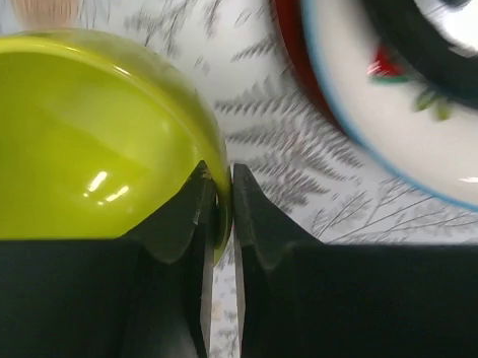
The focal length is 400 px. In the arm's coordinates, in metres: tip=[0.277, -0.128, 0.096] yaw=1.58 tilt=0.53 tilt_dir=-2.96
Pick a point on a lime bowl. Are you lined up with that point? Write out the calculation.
Lime bowl: at (58, 134)
Spot straight below the gripper: (223, 171)
Offset right in the image ≈ -0.073 m
Offset up in the image ≈ 0.006 m
Image right, in the arm's axes = (cos(yaw), sin(yaw)) = (cos(1.58), sin(1.58)) = (-0.009, 1.000)
Image up, in the arm's axes = (-sin(yaw), cos(yaw)) = (-1.000, -0.009)
Move = offset right · image right + offset up · image up = -0.073 · (-0.009, 1.000) + 0.006 · (-1.000, -0.009) = (-0.005, -0.073) m
New position = tip + move = (0.277, -0.128) + (-0.005, -0.073) = (0.272, -0.201) m
Length of the move = √((-0.005)² + (-0.073)²) = 0.073 m
Lined up (within 0.02 m)? 0.073 ≥ 0.02, so no
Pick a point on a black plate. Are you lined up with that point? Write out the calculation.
Black plate: at (473, 23)
Spot straight below the gripper: (223, 171)
Offset right in the image ≈ 0.098 m
Offset up in the image ≈ 0.050 m
Image right, in the arm's axes = (cos(yaw), sin(yaw)) = (cos(1.58), sin(1.58)) = (-0.009, 1.000)
Image up, in the arm's axes = (-sin(yaw), cos(yaw)) = (-1.000, -0.009)
Move = offset right · image right + offset up · image up = 0.098 · (-0.009, 1.000) + 0.050 · (-1.000, -0.009) = (-0.051, 0.098) m
New position = tip + move = (0.277, -0.128) + (-0.051, 0.098) = (0.226, -0.030) m
Length of the move = √((-0.051)² + 0.098²) = 0.110 m
Lined up (within 0.02 m)? 0.110 ≥ 0.02, so no
